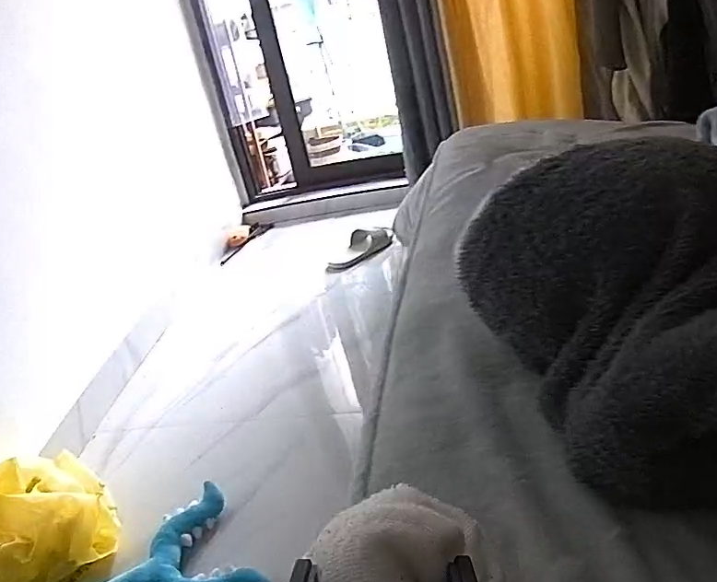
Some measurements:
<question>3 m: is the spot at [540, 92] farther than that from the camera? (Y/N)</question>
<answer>N</answer>
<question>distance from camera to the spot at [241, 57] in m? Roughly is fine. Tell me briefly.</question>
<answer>Maybe 2.2 m.</answer>
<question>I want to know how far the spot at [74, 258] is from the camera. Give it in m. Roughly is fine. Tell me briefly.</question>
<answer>Roughly 1.3 m.</answer>
